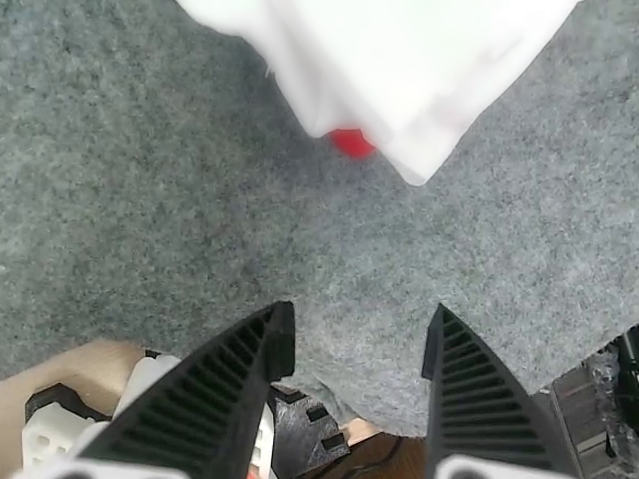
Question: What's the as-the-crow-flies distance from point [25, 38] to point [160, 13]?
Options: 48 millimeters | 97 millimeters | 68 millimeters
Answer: 48 millimeters

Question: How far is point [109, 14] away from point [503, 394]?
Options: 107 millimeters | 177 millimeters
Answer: 177 millimeters

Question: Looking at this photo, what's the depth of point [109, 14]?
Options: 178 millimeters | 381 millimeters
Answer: 178 millimeters

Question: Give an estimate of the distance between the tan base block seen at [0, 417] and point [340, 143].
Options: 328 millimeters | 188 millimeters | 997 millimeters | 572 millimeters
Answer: 188 millimeters

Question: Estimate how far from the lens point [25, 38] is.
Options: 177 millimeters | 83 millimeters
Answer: 177 millimeters

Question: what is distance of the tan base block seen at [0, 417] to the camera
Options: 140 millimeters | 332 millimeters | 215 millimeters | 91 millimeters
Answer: 215 millimeters

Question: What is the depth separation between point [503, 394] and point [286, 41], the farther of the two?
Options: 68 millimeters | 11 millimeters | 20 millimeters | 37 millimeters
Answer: 37 millimeters

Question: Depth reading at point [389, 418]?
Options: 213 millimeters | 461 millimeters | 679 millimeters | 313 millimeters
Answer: 213 millimeters

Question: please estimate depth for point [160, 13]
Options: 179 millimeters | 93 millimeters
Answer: 179 millimeters

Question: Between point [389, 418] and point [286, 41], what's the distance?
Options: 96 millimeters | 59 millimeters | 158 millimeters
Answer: 158 millimeters

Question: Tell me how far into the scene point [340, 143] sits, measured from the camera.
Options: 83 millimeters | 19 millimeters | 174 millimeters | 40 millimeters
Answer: 174 millimeters

